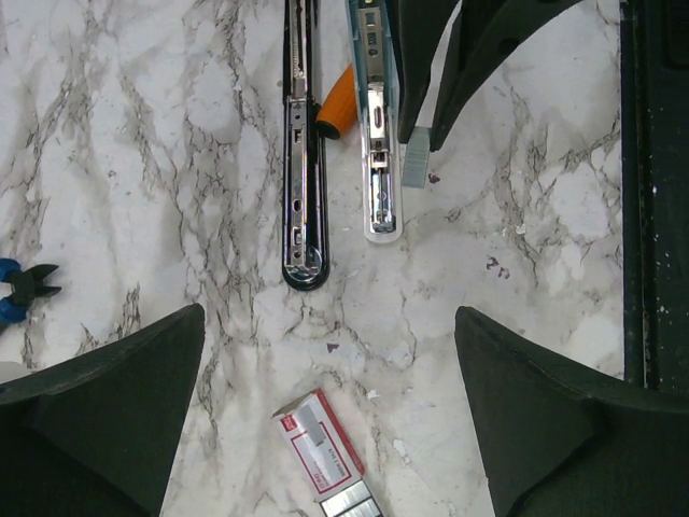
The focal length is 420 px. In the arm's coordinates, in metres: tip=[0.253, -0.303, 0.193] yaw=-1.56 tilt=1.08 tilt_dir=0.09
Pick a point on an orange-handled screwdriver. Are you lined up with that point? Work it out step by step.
Orange-handled screwdriver: at (336, 119)
Spot straight below the gripper: (372, 334)
Offset right in the image ≈ -0.022 m
Offset up in the image ≈ 0.160 m
Image right, in the arm's axes = (cos(yaw), sin(yaw)) = (cos(-1.56), sin(-1.56)) = (0.011, -1.000)
Image up, in the arm's axes = (-sin(yaw), cos(yaw)) = (1.000, 0.011)
Move = offset right * image right + offset up * image up = -0.022 * (0.011, -1.000) + 0.160 * (1.000, 0.011) = (0.160, 0.024) m
New position = tip + move = (0.253, -0.303) + (0.160, 0.024) = (0.413, -0.279) m
Length of the move = sqrt(0.160^2 + 0.024^2) = 0.162 m
Lined up (within 0.02 m)? 0.162 >= 0.02, so no
